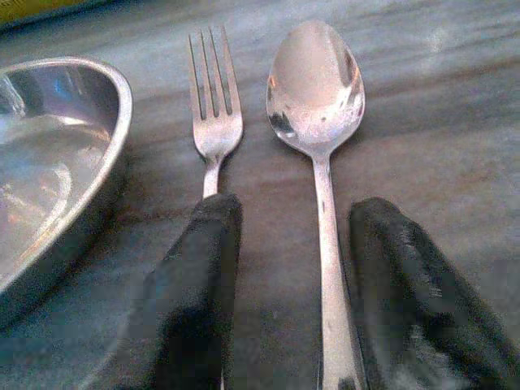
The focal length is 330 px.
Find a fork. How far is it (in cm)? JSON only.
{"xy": [217, 125], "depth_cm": 14.8}
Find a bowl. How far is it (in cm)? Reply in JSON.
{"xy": [66, 107], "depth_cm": 16.3}
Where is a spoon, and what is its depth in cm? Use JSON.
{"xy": [314, 103], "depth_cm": 14.6}
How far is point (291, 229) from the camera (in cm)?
11.1
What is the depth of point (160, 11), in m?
0.27
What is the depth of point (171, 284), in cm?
6.2
